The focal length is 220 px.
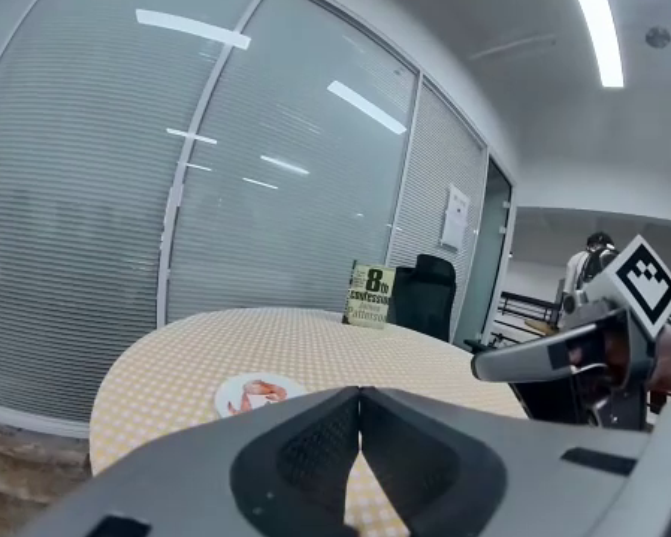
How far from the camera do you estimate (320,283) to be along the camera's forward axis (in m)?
1.123

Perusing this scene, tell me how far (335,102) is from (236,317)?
1089 mm

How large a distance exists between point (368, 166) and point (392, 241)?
0.453 m

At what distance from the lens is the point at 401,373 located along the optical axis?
51.7 cm

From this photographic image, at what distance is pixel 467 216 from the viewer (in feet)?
5.671

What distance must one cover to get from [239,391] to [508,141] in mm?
3313

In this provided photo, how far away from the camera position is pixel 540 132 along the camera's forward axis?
6.702 ft

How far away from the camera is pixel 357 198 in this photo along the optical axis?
1162mm

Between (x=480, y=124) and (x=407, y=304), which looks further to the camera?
(x=480, y=124)

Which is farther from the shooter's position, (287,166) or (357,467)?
(287,166)

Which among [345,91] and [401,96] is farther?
[401,96]

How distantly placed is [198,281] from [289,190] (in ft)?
1.778

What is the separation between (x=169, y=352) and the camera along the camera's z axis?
1.327 feet

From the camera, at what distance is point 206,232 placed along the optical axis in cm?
82.7

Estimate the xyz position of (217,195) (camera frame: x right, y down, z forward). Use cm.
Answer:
(-46.7, -29.0, 82.5)

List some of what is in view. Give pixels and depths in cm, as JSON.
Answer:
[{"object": "orange shrimp", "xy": [266, 389], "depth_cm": 35.8}, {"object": "plate", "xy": [232, 401], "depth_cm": 30.8}]

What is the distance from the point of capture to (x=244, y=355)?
0.475 metres

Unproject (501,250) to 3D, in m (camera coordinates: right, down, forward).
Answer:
(2.082, -0.243, 2.421)
